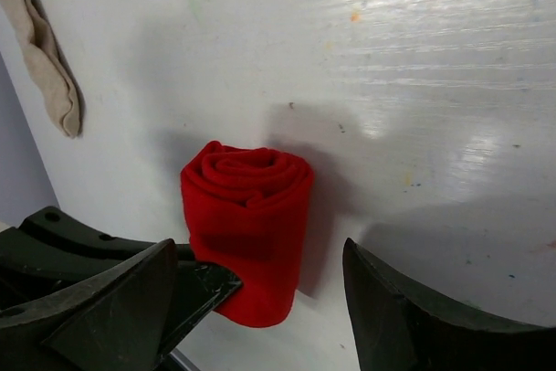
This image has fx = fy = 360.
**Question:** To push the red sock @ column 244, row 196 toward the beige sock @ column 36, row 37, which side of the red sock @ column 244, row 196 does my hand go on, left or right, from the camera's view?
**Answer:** right

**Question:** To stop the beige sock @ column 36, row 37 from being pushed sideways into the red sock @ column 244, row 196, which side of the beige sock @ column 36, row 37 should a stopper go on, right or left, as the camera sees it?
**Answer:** right

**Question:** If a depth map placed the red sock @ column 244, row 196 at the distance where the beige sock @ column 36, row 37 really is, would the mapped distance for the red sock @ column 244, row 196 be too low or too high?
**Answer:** too high

